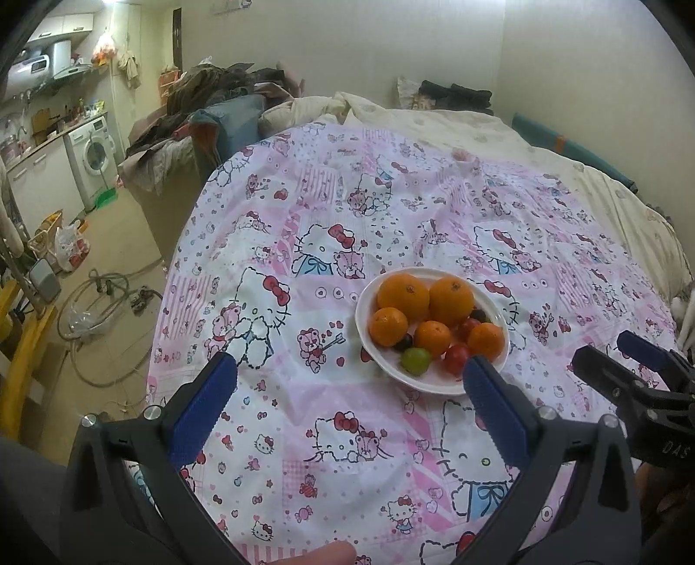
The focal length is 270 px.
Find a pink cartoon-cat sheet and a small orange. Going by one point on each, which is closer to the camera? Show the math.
Pink cartoon-cat sheet: at (319, 450), depth ≈ 20.3 cm
Small orange: at (387, 326), depth ≈ 27.7 cm
Comparison: 20.3 < 27.7
Closer: pink cartoon-cat sheet
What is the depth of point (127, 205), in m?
1.47
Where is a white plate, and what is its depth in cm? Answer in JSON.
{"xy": [435, 381], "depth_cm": 26.3}
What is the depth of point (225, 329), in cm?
27.8
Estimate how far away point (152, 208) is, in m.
0.68
